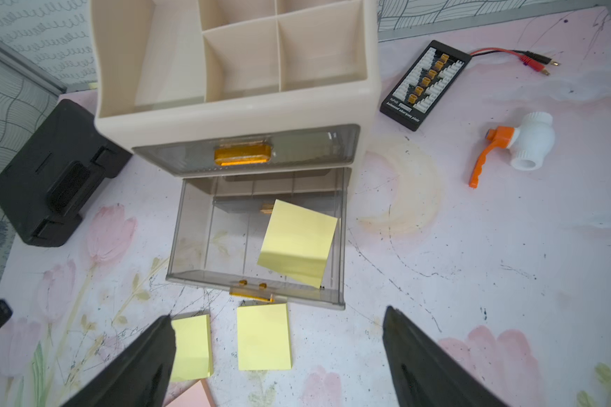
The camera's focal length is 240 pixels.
How long is a straight line from the fingertips to the orange handle located at <502, 137>, in m?
=> It's 0.411 m.
